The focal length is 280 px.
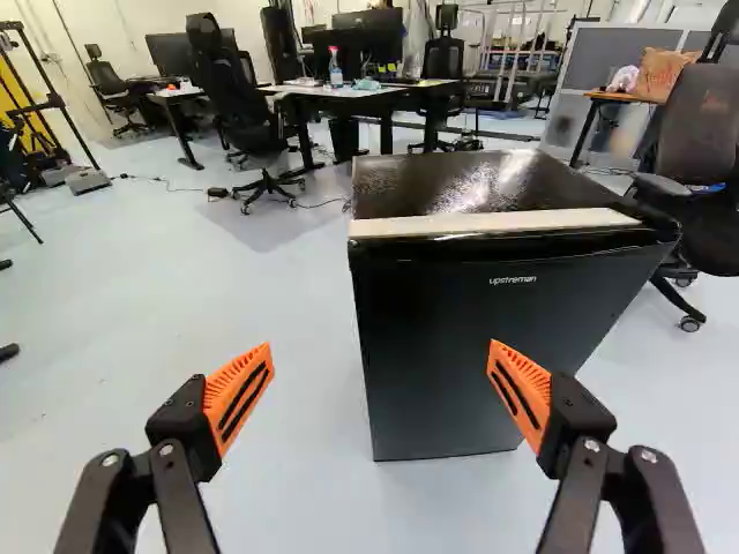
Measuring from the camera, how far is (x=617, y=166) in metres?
2.74

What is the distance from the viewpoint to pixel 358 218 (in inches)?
16.60

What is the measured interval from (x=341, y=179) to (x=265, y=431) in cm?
236.3

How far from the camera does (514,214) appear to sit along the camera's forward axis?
419mm

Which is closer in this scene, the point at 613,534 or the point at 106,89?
the point at 613,534

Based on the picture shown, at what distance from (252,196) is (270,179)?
236 mm

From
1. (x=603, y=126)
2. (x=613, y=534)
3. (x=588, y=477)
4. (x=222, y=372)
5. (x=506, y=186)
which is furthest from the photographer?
(x=603, y=126)

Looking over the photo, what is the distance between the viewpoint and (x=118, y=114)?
4486mm

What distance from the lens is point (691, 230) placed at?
1.03 m

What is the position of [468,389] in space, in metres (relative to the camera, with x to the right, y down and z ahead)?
(0.190, 0.219, 0.598)

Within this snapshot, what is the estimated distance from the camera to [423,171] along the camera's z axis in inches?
22.47

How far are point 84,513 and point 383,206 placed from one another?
43.6 cm

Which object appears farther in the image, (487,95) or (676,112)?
(487,95)

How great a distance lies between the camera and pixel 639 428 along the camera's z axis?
35.74 inches

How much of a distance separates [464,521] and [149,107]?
6.76 meters

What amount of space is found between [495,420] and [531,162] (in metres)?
0.63

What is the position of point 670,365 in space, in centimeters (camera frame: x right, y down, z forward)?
(117.6, 31.0, 108.9)

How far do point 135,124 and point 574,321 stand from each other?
6812 millimetres

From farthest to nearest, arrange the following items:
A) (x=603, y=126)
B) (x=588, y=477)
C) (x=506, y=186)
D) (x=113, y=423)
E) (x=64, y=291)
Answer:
1. (x=603, y=126)
2. (x=64, y=291)
3. (x=113, y=423)
4. (x=506, y=186)
5. (x=588, y=477)

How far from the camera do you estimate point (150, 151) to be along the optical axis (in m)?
3.68

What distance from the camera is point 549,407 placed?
0.12 metres

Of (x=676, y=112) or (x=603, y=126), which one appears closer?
(x=676, y=112)

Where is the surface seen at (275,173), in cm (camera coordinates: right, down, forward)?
(-101.0, -110.6, 263.7)
